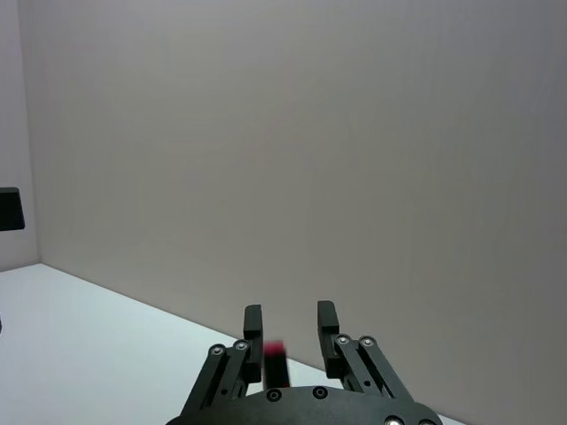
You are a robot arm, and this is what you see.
### Compared with pixel (120,360), is pixel (83,196) closer to the camera?
No

### Tell me how far it is between pixel (27,24) and pixel (83,196).
34.9 cm

### I'm trying to figure out if pixel (27,24) or pixel (201,101) is closer to the camera. Which?
Pixel (201,101)

### Please compare pixel (327,226) and pixel (450,298) and say which is nearer to the camera.
Pixel (450,298)

